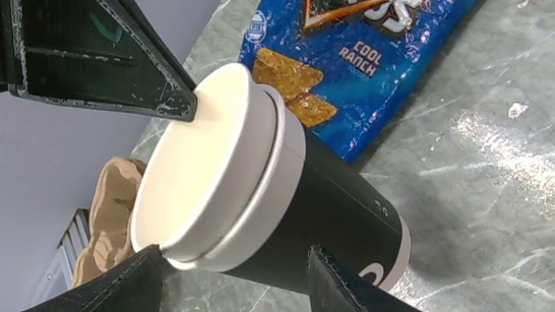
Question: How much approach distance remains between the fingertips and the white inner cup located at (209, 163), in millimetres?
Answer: ~58 mm.

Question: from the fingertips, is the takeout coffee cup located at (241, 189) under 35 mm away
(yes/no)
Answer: Yes.

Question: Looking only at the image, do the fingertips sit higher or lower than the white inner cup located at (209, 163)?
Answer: Lower.

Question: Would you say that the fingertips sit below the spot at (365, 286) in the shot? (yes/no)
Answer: No.

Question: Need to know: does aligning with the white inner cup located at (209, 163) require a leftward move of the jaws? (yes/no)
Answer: Yes.

